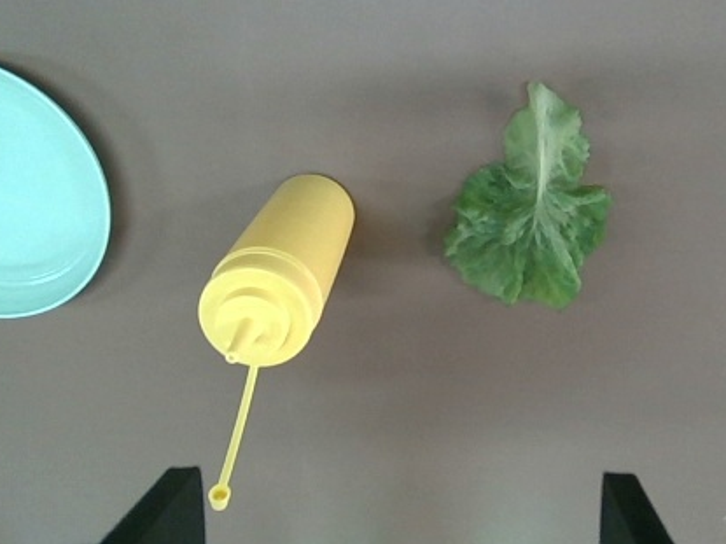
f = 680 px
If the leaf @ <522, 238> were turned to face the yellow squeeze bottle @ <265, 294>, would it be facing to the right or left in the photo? left
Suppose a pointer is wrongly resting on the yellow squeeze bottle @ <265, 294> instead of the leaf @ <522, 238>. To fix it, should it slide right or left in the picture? right
